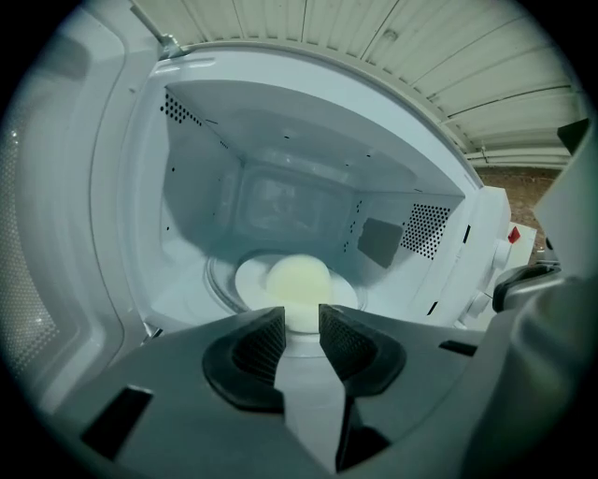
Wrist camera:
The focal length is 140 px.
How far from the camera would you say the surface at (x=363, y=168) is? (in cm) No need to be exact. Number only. 18
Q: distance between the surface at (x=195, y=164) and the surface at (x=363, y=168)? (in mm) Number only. 217
